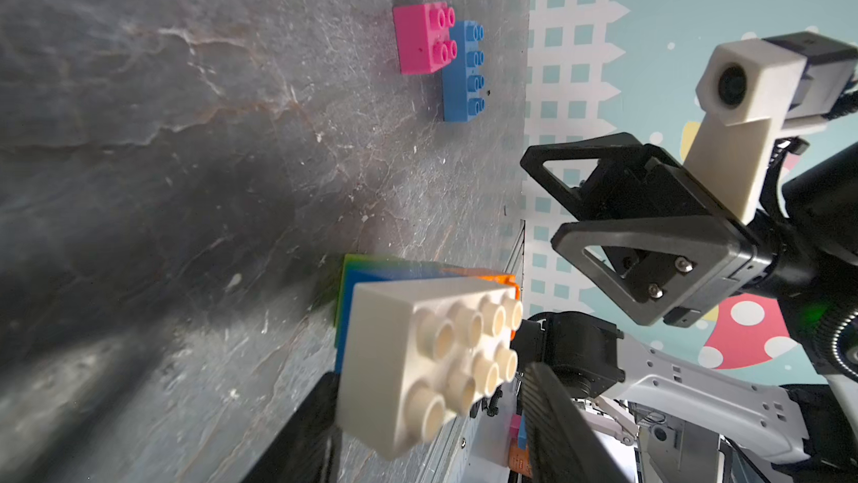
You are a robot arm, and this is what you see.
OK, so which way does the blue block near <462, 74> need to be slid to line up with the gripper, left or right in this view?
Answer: Left
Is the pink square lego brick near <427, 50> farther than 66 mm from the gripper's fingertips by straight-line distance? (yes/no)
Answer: Yes
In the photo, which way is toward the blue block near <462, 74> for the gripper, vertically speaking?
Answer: Up
